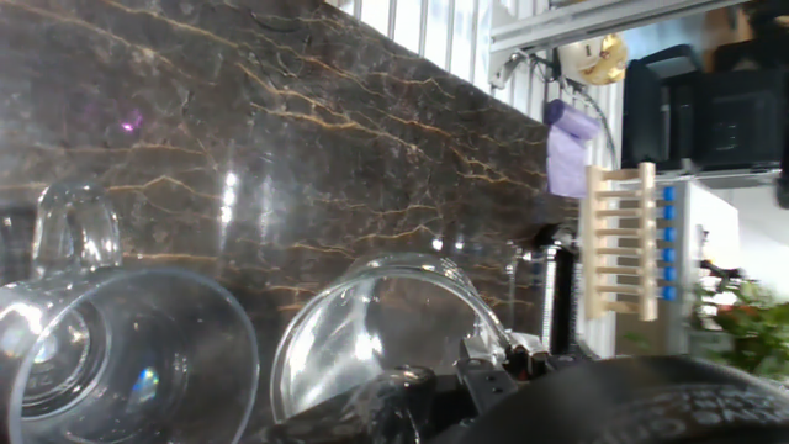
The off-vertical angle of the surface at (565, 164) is 88°.
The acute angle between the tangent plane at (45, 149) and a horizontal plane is 0°.
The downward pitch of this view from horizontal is 41°.
